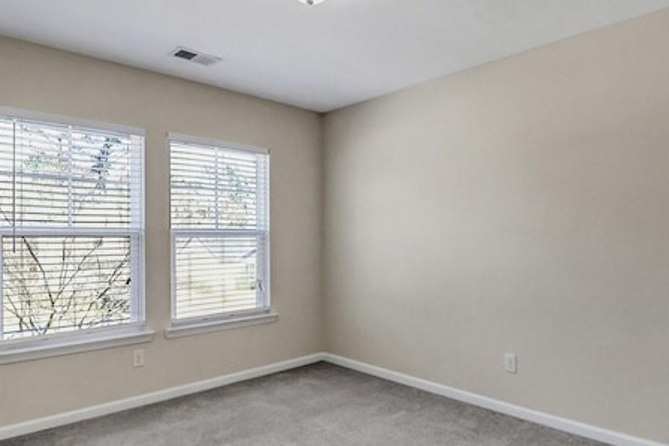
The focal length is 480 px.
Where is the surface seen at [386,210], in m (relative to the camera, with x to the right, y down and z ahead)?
(0.46, -0.11, 4.17)

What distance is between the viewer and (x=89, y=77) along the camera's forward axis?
3.43m

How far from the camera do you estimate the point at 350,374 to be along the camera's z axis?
4261 millimetres

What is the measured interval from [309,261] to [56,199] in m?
2.20

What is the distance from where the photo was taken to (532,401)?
10.2 feet

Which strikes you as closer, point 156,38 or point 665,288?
point 665,288

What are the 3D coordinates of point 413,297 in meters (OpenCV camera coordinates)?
(0.66, 0.61, 3.93)

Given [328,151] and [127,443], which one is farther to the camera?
[328,151]

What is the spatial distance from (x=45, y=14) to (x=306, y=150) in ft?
7.74

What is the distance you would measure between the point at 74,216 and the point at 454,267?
2.70m

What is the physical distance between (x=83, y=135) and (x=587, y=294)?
3.46m

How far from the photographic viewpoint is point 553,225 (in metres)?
3.04

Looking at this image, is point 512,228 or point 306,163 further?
point 306,163

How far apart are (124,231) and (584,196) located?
312 centimetres

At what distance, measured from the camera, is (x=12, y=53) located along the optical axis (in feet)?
10.3

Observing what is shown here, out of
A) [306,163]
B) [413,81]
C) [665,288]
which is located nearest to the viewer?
[665,288]

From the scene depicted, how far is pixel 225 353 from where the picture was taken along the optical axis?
407 cm

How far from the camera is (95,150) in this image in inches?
137

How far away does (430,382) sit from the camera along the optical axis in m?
3.76

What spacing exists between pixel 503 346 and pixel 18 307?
319 cm

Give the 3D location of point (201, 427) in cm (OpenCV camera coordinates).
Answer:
(-85, 132, 314)

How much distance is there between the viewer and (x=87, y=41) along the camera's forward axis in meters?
3.18

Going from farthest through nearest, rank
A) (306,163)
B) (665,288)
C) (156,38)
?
(306,163) > (156,38) > (665,288)
